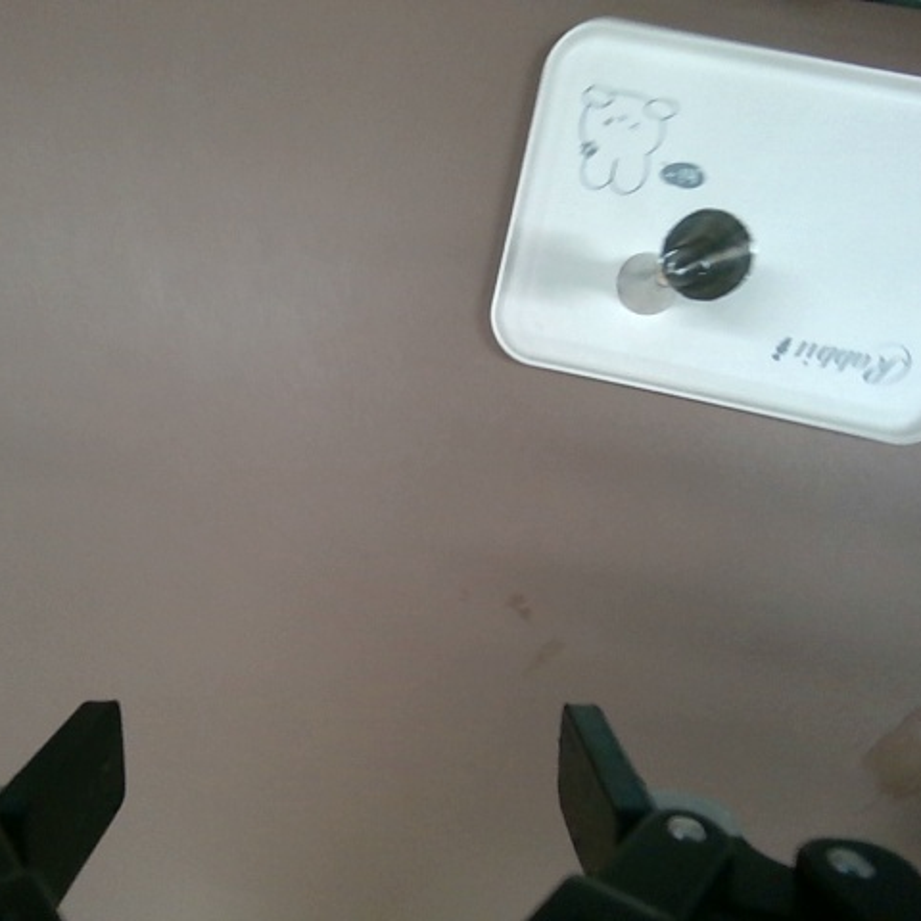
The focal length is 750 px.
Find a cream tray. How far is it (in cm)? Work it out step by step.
Location: (843, 154)
Edges: (720, 405), (795, 54)
Apparent size = sqrt((795 - 720)^2 + (405 - 54)^2) = 359 px
Real size: about 22.5 cm
Distance from the camera = focal length * real size / apparent size = 750 * 22.5 / 359 = 47.0 cm
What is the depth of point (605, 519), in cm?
51.6
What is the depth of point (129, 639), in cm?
55.2
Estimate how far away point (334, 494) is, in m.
0.53
